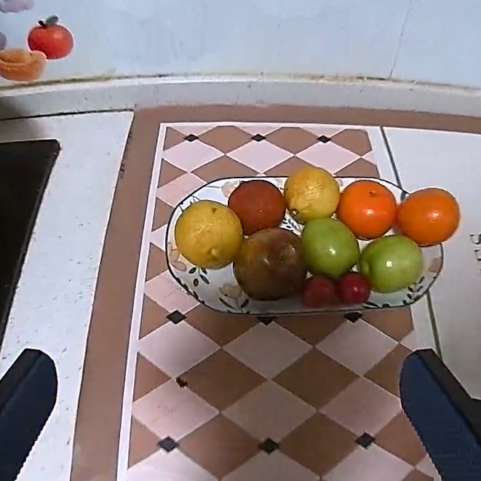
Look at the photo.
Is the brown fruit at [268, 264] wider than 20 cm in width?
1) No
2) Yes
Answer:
1
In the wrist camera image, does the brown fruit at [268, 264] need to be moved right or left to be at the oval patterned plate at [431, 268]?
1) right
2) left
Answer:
1
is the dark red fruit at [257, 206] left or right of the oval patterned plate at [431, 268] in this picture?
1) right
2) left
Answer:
2
